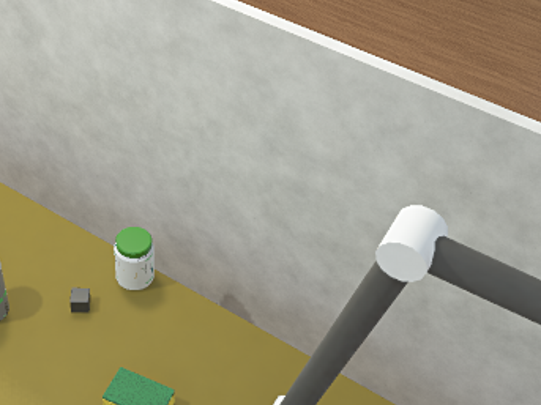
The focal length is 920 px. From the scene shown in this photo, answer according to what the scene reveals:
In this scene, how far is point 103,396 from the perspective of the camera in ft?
4.561

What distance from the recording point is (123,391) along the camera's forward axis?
4.593ft

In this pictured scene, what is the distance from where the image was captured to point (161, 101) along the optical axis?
5.096 feet

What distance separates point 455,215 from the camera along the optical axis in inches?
53.85

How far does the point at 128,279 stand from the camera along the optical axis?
1.558m

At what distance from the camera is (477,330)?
1.489 m
